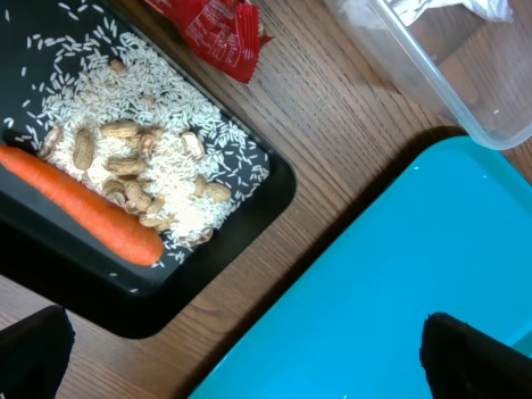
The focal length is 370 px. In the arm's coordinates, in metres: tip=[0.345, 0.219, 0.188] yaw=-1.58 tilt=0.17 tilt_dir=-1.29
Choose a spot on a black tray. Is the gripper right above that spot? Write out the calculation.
Black tray: pixel (21, 238)
Where the gripper would land: (205, 138)
Gap right in the image ≈ -0.140 m
Gap up in the image ≈ -0.071 m
Image right, in the arm's axes = (cos(yaw), sin(yaw)) = (cos(-1.58), sin(-1.58)) = (-0.009, -1.000)
Image up, in the arm's axes = (-sin(yaw), cos(yaw)) = (1.000, -0.009)
Move = gap right × image right + gap up × image up = -0.140 × (-0.009, -1.000) + (-0.071) × (1.000, -0.009) = (-0.070, 0.141) m
Target = tip + move = (0.345, 0.219) + (-0.070, 0.141) = (0.275, 0.360) m
Distance to move = √((-0.070)² + 0.141²) = 0.157 m
Lined up (within 0.02 m)? 0.157 ≥ 0.02, so no
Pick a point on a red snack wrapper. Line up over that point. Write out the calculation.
Red snack wrapper: pixel (215, 17)
Where the gripper would land: (205, 138)
Gap right in the image ≈ 0.007 m
Gap up in the image ≈ 0.078 m
Image right, in the arm's axes = (cos(yaw), sin(yaw)) = (cos(-1.58), sin(-1.58)) = (-0.009, -1.000)
Image up, in the arm's axes = (-sin(yaw), cos(yaw)) = (1.000, -0.009)
Move = gap right × image right + gap up × image up = 0.007 × (-0.009, -1.000) + 0.078 × (1.000, -0.009) = (0.078, -0.008) m
Target = tip + move = (0.345, 0.219) + (0.078, -0.008) = (0.423, 0.211) m
Distance to move = √(0.078² + (-0.008)²) = 0.078 m
Lined up before the move (within 0.02 m)? 0.078 ≥ 0.02, so no
